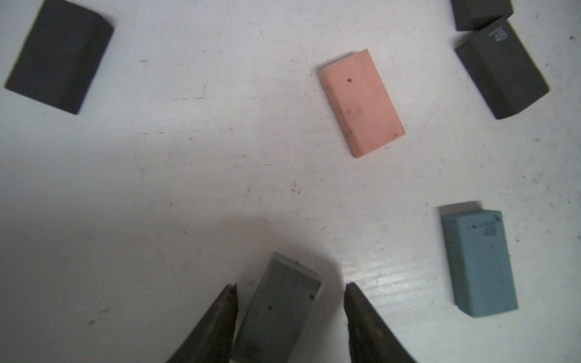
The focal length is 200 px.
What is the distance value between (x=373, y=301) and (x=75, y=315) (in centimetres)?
13.9

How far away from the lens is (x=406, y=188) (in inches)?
4.11

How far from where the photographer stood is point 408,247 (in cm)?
10.3

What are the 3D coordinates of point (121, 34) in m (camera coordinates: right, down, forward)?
(-0.083, -0.066, 0.101)

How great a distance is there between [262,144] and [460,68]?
4.45 inches

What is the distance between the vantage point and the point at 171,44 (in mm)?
101

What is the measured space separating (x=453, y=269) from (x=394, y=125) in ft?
0.244

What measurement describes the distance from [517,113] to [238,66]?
151 mm

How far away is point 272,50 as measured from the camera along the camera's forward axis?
0.341 feet

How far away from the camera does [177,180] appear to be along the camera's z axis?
0.098m

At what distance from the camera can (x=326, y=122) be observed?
10.4 centimetres

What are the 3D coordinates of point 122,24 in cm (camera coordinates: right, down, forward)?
(-8.3, -7.1, 10.1)

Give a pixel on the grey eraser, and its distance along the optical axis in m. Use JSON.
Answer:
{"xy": [278, 314], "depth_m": 0.087}

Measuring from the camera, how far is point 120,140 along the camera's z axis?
9.8 cm

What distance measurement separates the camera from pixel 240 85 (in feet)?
0.335
